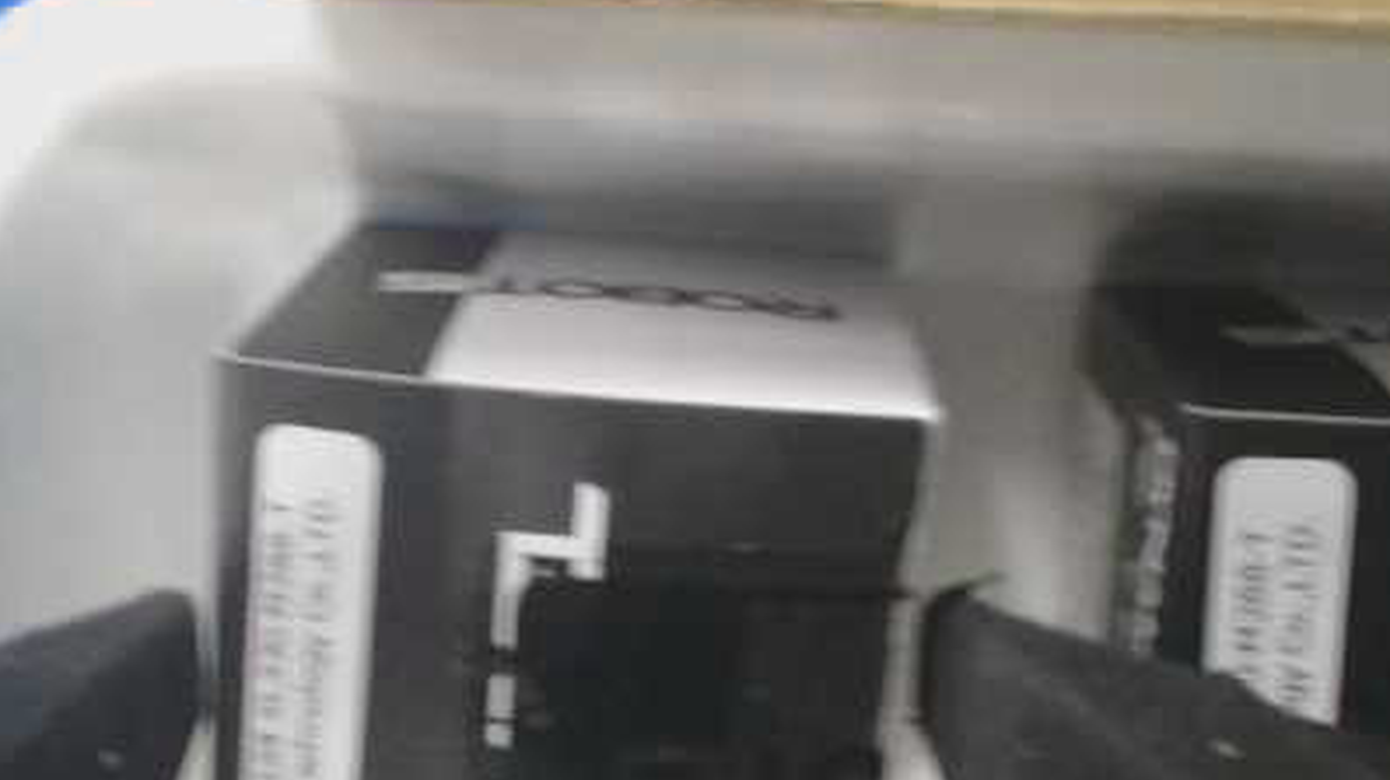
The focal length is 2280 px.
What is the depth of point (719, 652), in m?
0.152
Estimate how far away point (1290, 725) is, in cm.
11.7
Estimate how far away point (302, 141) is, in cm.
17.2
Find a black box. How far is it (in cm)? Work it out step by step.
Location: (565, 498)
Edge pixels: (222, 666), (874, 728)
Apparent span = √((874 − 222)² + (728 − 666)²) = 655 px
Physical span ≈ 4.5 cm
Distance from the camera = focal length × physical span / apparent span = 2280 × 4.5 / 655 = 15.7 cm
